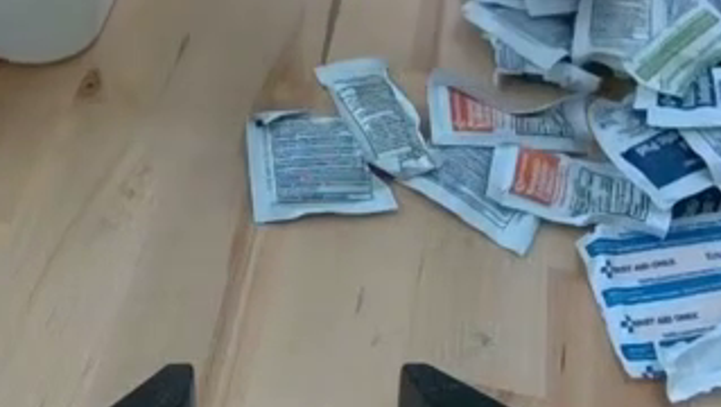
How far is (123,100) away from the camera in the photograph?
25.7 cm

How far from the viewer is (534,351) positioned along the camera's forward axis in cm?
22.6

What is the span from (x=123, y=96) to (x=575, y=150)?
16.0 cm

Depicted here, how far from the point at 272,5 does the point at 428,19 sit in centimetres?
6.5

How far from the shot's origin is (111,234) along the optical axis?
8.65 inches

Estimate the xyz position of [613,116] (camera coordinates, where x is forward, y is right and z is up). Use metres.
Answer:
(0.274, 0.085, 0.029)

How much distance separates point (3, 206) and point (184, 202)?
57 mm

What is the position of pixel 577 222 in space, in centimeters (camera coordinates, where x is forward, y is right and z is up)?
(25.7, 7.0, -0.7)

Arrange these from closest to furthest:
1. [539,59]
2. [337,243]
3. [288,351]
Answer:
[288,351] < [337,243] < [539,59]

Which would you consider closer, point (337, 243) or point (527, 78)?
point (337, 243)

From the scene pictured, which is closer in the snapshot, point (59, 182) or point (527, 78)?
point (59, 182)

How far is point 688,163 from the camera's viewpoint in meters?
0.262

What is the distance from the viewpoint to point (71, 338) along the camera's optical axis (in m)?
0.195

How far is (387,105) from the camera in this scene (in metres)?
0.271

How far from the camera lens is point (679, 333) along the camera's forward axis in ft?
0.772

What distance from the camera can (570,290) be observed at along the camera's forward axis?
245 millimetres

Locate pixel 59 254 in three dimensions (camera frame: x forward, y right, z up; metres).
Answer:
(0.211, -0.091, -0.015)

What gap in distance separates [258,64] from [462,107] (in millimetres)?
77

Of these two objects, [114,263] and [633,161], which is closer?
[114,263]

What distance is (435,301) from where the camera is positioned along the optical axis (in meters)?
0.230

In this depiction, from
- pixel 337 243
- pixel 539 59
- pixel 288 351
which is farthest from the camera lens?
pixel 539 59

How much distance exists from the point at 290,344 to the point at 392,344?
0.030m

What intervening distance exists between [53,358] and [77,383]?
11mm
